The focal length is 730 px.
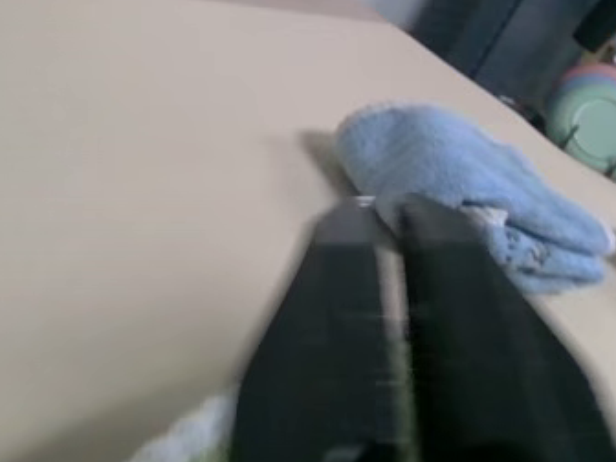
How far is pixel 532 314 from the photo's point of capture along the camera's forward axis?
72 millimetres

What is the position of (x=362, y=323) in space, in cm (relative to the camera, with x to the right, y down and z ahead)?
(0.5, 0.9, 7.0)

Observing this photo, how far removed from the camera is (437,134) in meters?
0.404

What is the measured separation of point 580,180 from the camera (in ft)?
2.206

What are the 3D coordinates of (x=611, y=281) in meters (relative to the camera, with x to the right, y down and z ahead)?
(0.214, 0.035, 0.509)

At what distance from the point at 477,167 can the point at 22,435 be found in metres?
0.276

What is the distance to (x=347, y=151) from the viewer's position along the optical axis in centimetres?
41.7

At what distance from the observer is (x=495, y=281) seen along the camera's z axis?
7.5 cm

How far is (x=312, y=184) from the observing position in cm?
40.3

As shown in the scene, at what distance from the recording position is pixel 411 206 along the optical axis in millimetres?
88

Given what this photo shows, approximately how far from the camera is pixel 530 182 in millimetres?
438

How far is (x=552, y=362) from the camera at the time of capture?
6.8 cm

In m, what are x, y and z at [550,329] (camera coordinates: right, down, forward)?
(0.024, 0.010, 0.072)
